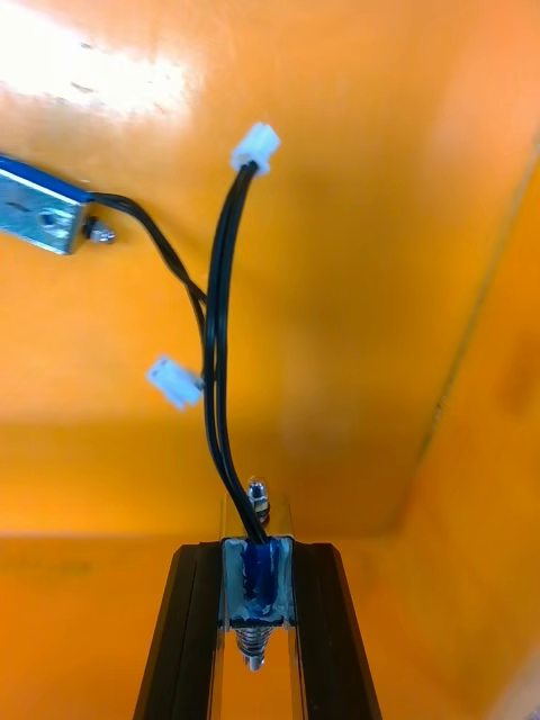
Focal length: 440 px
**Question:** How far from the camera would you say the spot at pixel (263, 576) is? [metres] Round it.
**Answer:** 0.10 metres or so.

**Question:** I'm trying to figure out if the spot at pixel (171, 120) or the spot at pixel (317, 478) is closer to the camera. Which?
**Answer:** The spot at pixel (171, 120) is closer to the camera.

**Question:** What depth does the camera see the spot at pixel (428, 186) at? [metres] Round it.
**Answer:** I'd say 0.12 metres.

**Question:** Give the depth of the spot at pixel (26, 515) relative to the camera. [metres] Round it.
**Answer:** 0.16 metres, roughly.

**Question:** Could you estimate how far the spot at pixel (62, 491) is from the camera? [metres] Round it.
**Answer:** The camera is 0.15 metres from the spot at pixel (62, 491).

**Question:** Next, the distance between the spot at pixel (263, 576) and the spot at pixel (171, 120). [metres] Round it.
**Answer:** Best guess: 0.11 metres.

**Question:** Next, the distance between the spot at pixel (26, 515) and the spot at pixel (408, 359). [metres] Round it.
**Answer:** Straight line: 0.15 metres.

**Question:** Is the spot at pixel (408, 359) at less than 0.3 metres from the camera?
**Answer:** yes

